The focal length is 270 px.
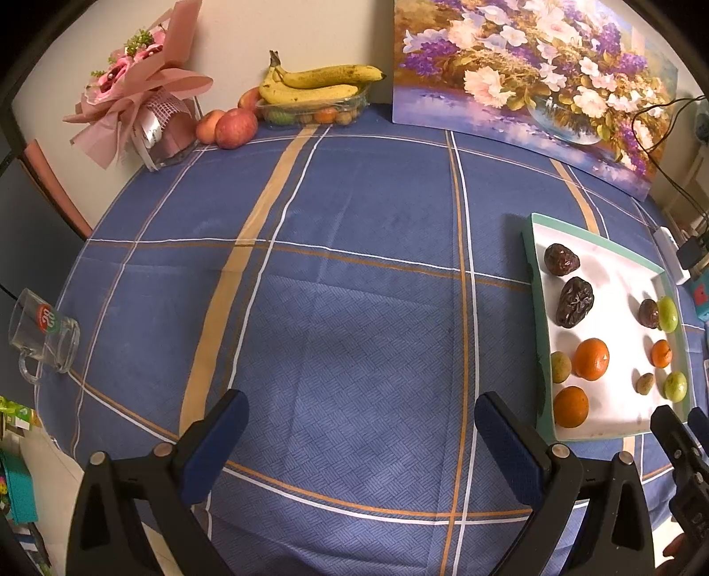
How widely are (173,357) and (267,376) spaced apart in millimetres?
105

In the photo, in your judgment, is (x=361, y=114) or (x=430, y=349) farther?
(x=361, y=114)

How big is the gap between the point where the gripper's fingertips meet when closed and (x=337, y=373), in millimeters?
79

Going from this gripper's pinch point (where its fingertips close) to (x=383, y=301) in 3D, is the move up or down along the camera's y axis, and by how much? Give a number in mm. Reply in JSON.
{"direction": "up", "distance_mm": 43}

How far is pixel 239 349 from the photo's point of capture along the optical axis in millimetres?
218

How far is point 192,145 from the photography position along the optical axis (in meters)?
0.386

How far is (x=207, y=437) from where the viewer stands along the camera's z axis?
7.0 cm

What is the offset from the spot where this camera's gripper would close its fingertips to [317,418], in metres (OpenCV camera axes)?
(-0.030, 0.046, 0.061)

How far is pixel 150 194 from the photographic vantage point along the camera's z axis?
0.341 metres

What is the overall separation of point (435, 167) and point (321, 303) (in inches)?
9.35

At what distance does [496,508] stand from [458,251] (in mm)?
237

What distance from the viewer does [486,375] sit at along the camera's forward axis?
0.655ft

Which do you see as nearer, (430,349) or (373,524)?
(373,524)

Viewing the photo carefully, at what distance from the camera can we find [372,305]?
23.0 centimetres

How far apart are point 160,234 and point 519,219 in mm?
463

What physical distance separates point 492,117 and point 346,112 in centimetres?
24.3

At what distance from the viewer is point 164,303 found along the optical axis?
0.793 ft

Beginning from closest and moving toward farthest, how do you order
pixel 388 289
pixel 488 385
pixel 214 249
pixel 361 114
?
pixel 488 385 < pixel 388 289 < pixel 214 249 < pixel 361 114

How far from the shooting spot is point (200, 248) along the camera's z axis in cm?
27.1

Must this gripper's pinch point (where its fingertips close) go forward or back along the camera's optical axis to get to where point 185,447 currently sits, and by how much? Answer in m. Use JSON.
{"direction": "back", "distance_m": 0.068}

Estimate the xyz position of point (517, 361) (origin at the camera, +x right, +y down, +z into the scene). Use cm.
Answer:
(13.6, 4.3, 20.2)

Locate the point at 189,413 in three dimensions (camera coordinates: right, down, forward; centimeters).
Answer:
(-14.8, 8.9, 19.2)

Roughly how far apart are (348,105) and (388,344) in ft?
1.249

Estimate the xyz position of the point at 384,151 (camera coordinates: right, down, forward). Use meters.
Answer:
(0.036, -0.220, 0.329)

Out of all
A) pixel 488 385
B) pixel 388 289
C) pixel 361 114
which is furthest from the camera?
pixel 361 114

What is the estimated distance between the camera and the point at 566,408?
6.26 inches

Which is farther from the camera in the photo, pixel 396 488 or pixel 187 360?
pixel 187 360
